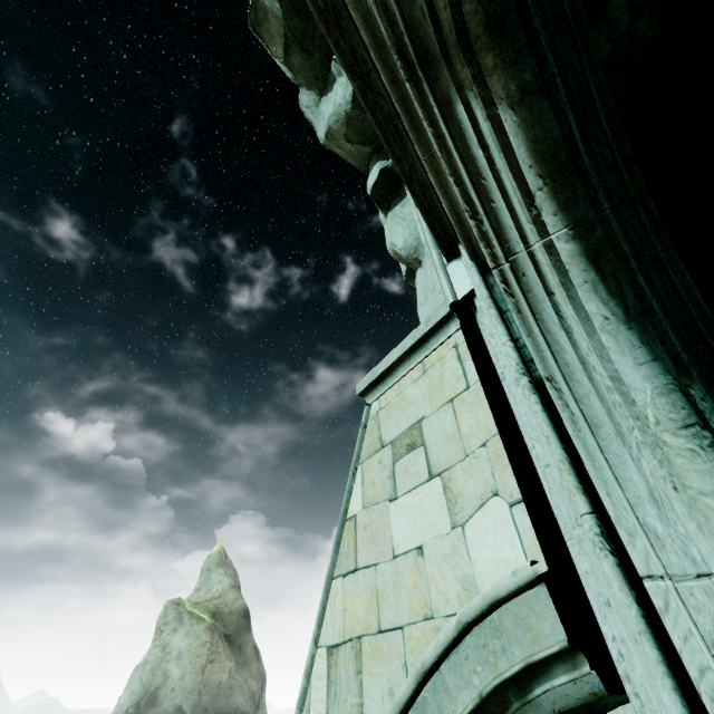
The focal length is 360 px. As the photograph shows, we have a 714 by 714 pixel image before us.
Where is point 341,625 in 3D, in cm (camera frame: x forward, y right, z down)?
(267, -11, 201)

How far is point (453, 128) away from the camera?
4.39 ft

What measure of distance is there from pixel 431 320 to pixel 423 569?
1.84 metres

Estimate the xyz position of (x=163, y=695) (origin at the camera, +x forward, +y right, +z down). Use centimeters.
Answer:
(3112, -1688, 2952)

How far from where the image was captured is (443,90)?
1290 mm

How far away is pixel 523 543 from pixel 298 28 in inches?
343

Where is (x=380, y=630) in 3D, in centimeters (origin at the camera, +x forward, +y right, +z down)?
(234, 16, 180)

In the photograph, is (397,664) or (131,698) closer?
(397,664)

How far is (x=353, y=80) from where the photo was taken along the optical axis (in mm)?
2215

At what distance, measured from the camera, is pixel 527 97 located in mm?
1110

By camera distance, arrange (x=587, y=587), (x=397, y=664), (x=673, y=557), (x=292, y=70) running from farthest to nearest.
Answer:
1. (x=292, y=70)
2. (x=397, y=664)
3. (x=587, y=587)
4. (x=673, y=557)

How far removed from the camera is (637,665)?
4.24 feet

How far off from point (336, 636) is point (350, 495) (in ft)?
3.29

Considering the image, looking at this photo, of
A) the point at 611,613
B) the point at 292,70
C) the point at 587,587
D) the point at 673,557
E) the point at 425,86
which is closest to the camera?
the point at 673,557

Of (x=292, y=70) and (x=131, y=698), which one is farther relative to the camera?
(x=131, y=698)

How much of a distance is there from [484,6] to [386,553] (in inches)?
113

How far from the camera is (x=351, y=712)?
7.51 feet

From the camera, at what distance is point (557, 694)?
1501mm

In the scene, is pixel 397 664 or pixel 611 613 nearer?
pixel 611 613

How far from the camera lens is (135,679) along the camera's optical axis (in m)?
31.7

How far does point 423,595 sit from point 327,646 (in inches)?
44.4

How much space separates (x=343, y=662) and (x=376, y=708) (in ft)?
1.43

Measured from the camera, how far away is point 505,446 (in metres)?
2.90
